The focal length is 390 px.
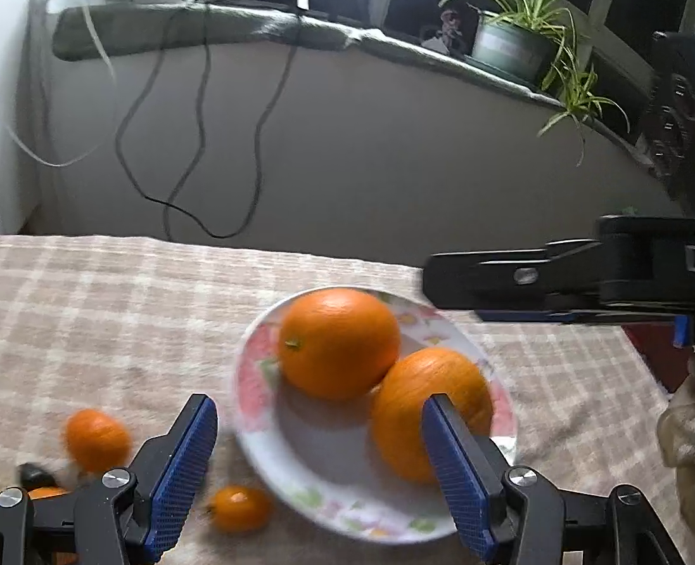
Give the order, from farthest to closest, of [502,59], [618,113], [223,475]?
[618,113] > [502,59] > [223,475]

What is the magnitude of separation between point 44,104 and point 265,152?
362 millimetres

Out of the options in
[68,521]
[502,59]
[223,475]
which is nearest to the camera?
[68,521]

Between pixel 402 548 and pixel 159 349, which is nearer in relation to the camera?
pixel 402 548

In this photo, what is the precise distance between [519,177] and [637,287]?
68.6 centimetres

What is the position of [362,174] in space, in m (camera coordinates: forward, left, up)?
(0.609, -0.026, 0.173)

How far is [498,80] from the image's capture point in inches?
21.32

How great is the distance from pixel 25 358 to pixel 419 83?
0.581 metres

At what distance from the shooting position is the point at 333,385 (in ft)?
0.638

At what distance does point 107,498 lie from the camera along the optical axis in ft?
0.203

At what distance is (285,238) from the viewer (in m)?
0.665

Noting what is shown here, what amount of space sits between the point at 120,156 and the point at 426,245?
1.808 ft

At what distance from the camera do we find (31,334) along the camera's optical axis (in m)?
0.203

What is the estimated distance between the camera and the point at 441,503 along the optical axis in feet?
0.602

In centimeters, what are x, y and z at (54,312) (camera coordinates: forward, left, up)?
(22.3, 21.1, -1.9)

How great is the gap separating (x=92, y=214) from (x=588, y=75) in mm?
804

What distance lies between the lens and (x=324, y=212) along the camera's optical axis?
643mm

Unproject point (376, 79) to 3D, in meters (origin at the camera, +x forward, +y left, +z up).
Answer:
(0.510, -0.045, 0.293)

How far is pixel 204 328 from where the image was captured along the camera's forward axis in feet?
0.849

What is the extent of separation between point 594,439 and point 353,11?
673 millimetres

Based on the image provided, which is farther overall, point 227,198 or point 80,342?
point 227,198

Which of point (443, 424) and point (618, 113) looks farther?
point (618, 113)

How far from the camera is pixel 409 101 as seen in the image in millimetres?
540
